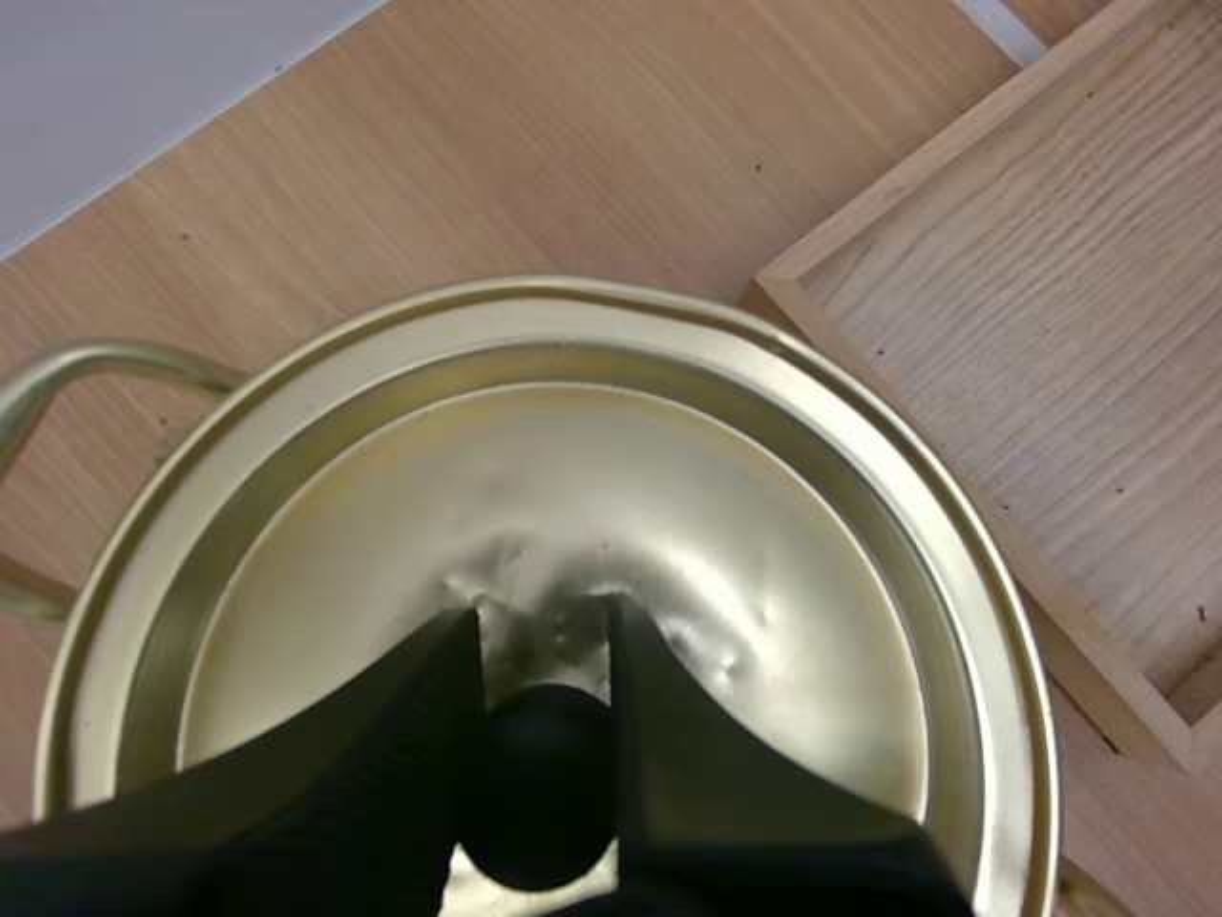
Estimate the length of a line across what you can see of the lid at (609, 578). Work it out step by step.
Real size ≈ 15.9 cm
Edge pixels: (121, 527), (1025, 622)
Size in pixels = √((1025 - 121)² + (622 - 527)²) = 909 px
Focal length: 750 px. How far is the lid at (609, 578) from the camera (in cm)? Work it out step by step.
Distance from the camera = focal length · real size / size in pixels = 750 · 15.9 / 909 = 13.1 cm
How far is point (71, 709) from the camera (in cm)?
12.4
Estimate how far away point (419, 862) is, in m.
0.10
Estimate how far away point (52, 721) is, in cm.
12.2
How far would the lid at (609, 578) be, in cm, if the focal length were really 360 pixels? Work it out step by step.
Distance from the camera = focal length · real size / size in pixels = 360 · 15.9 / 909 = 6.3 cm
